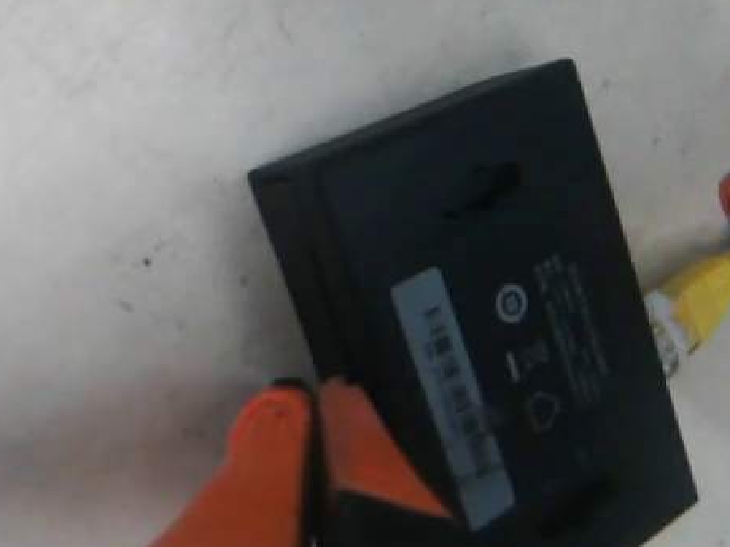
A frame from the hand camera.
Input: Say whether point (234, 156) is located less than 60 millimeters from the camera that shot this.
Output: No
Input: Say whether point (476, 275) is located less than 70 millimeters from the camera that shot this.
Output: No
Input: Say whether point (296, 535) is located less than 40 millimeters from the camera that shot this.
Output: No
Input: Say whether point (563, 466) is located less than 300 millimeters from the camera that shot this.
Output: Yes
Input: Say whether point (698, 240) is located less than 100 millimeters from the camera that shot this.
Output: No
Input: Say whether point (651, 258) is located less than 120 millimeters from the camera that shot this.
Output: No
